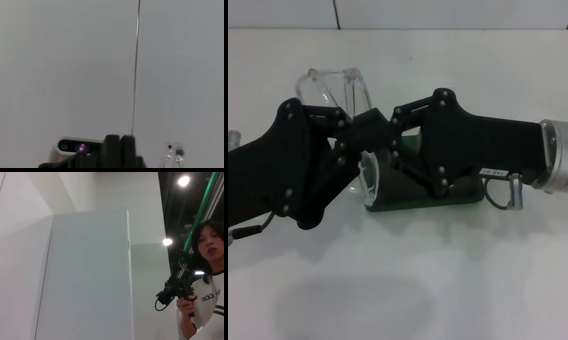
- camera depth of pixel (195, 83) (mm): 735
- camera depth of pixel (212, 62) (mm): 748
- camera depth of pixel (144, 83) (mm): 725
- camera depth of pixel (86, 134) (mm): 694
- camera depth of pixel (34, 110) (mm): 699
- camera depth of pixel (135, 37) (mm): 739
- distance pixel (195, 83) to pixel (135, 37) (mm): 186
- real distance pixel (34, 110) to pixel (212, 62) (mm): 455
